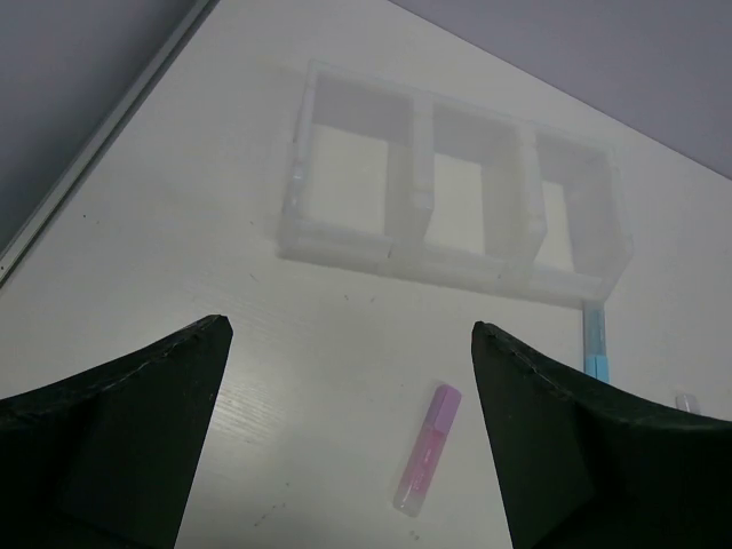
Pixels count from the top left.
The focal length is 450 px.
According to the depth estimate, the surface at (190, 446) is 4.8 inches from the camera.
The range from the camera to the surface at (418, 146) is 16.9 inches.
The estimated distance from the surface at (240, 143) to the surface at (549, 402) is 17.5 inches.
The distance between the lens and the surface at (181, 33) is 19.7 inches.
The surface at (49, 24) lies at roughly 14.4 inches from the camera.
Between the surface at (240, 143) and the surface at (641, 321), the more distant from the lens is the surface at (641, 321).
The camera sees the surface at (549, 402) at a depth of 3.4 inches.
